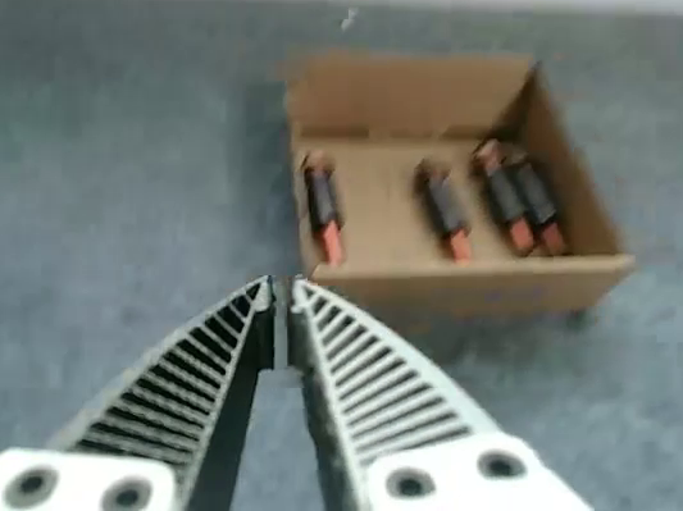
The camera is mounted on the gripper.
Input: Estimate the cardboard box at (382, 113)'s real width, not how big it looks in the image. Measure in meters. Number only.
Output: 0.156
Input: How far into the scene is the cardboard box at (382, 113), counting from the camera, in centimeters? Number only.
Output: 35.9
